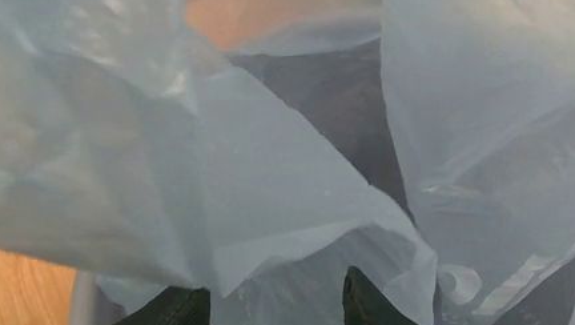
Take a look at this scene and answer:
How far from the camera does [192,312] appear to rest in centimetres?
11.6

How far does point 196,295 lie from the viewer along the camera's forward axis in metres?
0.123

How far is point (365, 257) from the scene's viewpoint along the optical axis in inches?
6.99

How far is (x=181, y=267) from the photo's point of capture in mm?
137
